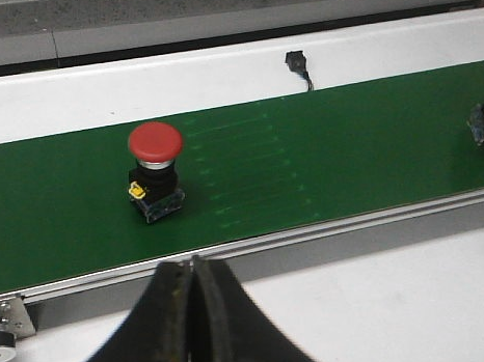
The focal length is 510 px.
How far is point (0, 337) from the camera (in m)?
0.365
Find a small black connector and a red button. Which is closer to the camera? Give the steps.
Small black connector: pixel (295, 59), depth ≈ 62.4 cm
Red button: pixel (154, 142), depth ≈ 33.9 cm
Comparison: 33.9 < 62.4
Closer: red button
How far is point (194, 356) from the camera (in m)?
0.110
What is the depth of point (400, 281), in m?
0.445
